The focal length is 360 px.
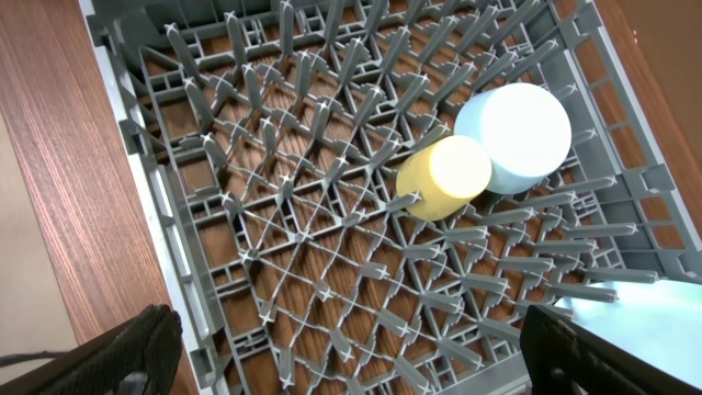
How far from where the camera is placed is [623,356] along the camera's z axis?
0.07m

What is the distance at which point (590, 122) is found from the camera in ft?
1.34

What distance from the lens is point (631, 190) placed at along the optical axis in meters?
0.40

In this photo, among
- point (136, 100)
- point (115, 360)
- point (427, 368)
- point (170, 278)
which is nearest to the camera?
point (115, 360)

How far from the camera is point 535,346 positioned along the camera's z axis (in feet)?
0.29

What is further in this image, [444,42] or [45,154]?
[444,42]

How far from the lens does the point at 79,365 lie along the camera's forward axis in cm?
6.3

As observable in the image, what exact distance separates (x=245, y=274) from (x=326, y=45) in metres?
0.27

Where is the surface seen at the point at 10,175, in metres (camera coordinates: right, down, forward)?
(-0.343, -0.024, 0.353)

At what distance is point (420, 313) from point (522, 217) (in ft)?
0.49

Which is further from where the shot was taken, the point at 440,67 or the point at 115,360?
the point at 440,67

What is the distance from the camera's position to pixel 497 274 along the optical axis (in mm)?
409

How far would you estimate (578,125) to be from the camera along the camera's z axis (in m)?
0.42

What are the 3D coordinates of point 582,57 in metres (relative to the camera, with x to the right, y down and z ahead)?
(0.271, -0.167, 0.416)

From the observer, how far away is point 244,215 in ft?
1.25

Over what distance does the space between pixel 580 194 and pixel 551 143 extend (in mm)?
131

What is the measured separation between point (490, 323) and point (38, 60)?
55.0 centimetres
